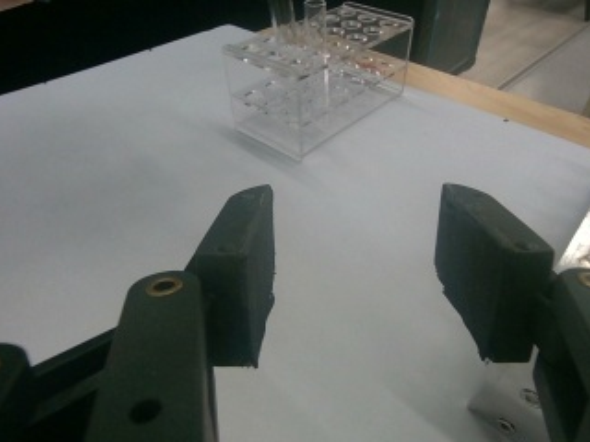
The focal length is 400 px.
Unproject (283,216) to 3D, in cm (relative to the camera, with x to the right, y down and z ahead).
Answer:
(-0.7, -0.3, 27.8)

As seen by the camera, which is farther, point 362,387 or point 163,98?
point 163,98

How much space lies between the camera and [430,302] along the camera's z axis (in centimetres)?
22.0

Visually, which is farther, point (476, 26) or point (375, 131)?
point (476, 26)

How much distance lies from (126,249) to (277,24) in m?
0.184

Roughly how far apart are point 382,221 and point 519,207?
0.328 feet

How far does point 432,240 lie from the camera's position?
25.4 cm

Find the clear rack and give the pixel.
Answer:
(321, 78)

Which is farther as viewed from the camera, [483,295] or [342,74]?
[342,74]

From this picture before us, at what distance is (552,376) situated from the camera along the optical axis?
6.7 centimetres

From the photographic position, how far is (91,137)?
1.180ft

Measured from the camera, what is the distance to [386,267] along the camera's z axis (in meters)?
0.240

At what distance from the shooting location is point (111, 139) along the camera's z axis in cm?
35.7

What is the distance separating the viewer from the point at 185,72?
0.452m

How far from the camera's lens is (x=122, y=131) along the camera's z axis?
0.365 metres

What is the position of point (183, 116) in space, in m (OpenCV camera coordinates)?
(-0.102, -0.097, 0.382)

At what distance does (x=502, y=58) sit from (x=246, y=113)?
2308mm

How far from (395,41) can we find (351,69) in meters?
0.065
